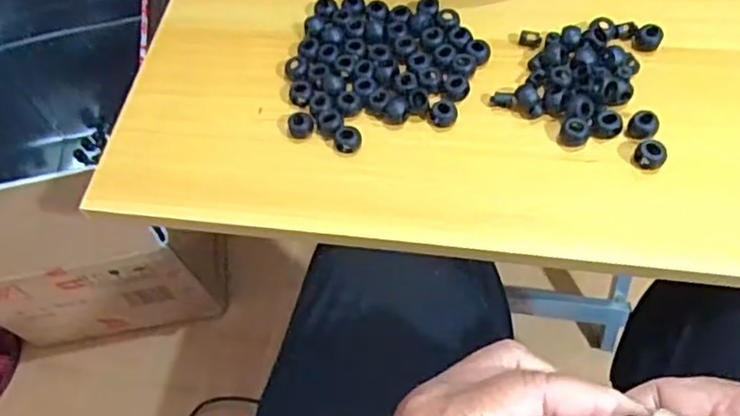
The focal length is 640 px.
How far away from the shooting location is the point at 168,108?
0.461m

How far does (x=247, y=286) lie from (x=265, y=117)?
20.93 inches

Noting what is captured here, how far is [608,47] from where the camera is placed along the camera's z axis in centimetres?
42.2

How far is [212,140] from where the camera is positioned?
443 mm

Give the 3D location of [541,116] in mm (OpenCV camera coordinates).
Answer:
(110, -59, 413)

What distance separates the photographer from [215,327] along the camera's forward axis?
0.918m

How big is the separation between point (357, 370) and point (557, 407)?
0.134 m

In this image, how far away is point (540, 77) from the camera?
0.421 meters

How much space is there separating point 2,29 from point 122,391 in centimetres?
58.0

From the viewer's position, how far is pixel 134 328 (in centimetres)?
95.7

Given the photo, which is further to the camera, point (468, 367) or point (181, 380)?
point (181, 380)

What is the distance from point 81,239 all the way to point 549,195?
52.4cm

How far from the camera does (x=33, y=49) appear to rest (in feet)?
3.365

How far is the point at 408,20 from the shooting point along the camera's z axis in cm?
46.0

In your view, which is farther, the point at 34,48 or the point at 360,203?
the point at 34,48

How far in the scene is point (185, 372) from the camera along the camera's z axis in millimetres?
895

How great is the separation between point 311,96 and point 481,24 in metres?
0.132

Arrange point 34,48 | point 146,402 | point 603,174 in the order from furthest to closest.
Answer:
point 34,48 > point 146,402 > point 603,174

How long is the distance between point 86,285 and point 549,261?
619 millimetres

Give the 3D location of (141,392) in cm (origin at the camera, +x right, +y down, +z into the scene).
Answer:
(-31.7, 25.6, 89.1)

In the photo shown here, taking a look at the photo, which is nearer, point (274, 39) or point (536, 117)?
point (536, 117)

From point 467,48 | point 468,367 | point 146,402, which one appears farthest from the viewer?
point 146,402

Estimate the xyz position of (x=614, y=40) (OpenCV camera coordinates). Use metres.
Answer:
(0.162, -0.111, 0.427)
